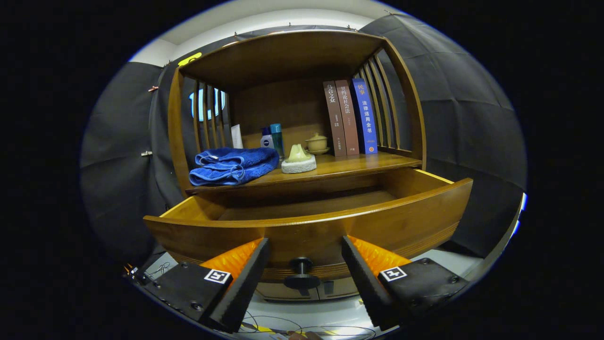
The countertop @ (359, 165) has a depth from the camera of 29.4 centimeters.
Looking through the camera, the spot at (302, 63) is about 37.2 centimeters away.
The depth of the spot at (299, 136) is 57.5 centimeters.
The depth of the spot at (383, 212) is 13.5 centimeters.
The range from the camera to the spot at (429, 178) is 21.8 centimeters.
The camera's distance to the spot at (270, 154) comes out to 37.1 centimeters.
